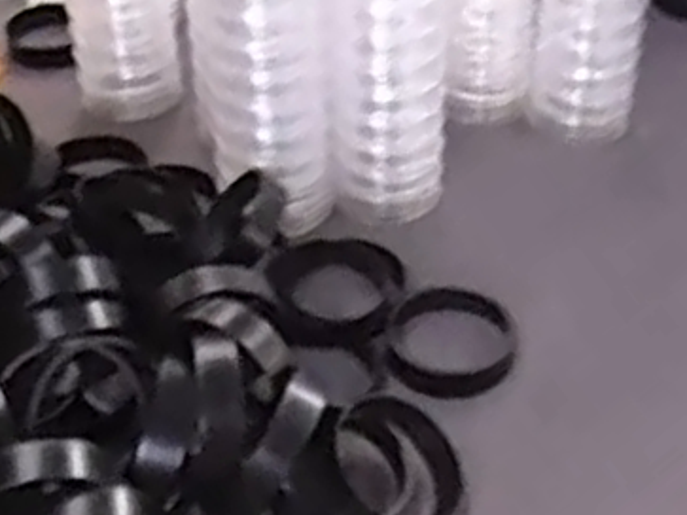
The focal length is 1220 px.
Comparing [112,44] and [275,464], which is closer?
[275,464]

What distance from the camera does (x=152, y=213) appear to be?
0.690m

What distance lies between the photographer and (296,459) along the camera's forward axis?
0.551m

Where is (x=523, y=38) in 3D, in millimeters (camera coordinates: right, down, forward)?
(121, -147, 810)

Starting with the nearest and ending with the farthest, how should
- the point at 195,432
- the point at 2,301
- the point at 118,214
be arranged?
the point at 195,432 → the point at 2,301 → the point at 118,214

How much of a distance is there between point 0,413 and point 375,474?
17.6 cm

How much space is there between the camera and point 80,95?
0.847 m

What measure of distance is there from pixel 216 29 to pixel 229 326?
183 millimetres

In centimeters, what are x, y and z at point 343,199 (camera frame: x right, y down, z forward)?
(0.0, -3.5, 74.6)

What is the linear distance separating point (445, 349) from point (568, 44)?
25.0cm

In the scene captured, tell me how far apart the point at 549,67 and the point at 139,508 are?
417mm

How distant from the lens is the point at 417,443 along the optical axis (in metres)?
0.586

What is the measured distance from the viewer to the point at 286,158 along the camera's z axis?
70.9cm

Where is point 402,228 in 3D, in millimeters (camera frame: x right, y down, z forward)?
(36, -18, 746)

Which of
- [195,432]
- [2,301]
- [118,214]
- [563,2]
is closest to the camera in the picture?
[195,432]

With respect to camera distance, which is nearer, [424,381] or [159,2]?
[424,381]

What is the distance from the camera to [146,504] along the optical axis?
20.58 inches

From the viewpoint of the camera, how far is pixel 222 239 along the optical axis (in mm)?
692

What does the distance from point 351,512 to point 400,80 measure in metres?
0.259

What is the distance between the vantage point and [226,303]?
571mm

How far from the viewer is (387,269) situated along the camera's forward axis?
0.687m

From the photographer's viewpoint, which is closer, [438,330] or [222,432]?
[222,432]

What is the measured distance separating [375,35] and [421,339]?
172 mm
